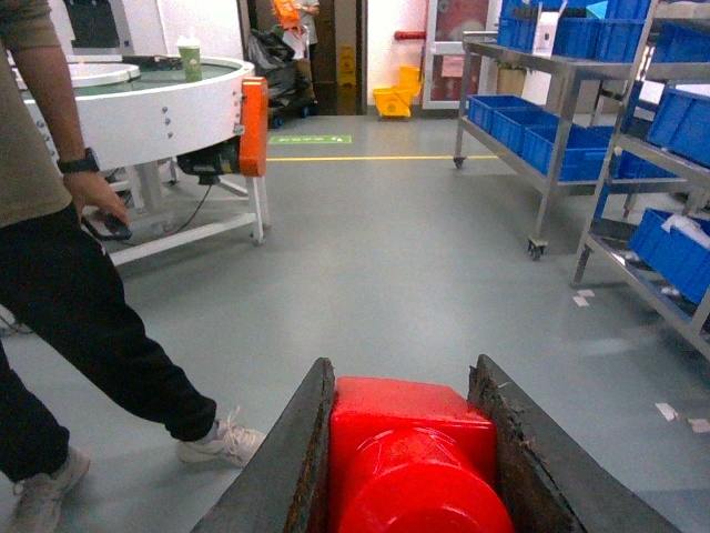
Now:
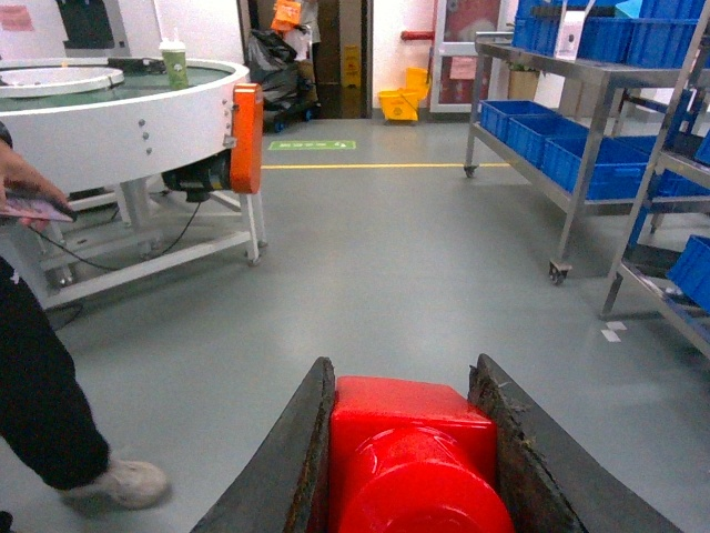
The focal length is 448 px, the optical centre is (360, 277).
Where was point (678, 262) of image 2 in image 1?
[636, 233]
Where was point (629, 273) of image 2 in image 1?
[596, 245]
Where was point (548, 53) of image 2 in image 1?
[527, 51]
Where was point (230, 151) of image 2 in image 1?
[239, 138]
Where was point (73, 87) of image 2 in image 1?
[96, 80]
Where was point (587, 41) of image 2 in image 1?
[561, 39]
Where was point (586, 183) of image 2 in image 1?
[558, 166]
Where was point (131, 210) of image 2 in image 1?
[146, 194]
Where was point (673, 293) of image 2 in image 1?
[632, 259]
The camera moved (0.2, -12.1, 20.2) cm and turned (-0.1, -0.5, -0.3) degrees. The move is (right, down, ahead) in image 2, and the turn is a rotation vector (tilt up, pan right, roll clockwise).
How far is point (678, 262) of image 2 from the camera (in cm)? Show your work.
Match in image 1: (636, 233)
Lens distortion: small
Without the rotation = (636, 233) rotated by (0.1, 0.5, 0.3) degrees = (642, 233)
Parallax in x = 642 - 678 = -36 px
Pixels from centre = 642 - 360 = 282 px
Depth = (focal length · move right - pixels from centre · move ahead) / parallax = (448 · 0.2 - 282 · 20.2) / (-36) = (89.6 - 5696.4) / (-36) = -5606.8 / (-36) = 155.7 cm
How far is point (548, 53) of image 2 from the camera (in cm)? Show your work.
Match in image 1: (527, 51)
Lens distortion: small
Without the rotation = (527, 51) rotated by (0.1, 0.5, 0.3) degrees = (533, 50)
Parallax in x = 533 - 548 = -15 px
Pixels from centre = 533 - 360 = 173 px
Depth = (focal length · move right - pixels from centre · move ahead) / parallax = (448 · 0.2 - 173 · 20.2) / (-15) = (89.6 - 3494.6) / (-15) = -3405 / (-15) = 227.0 cm
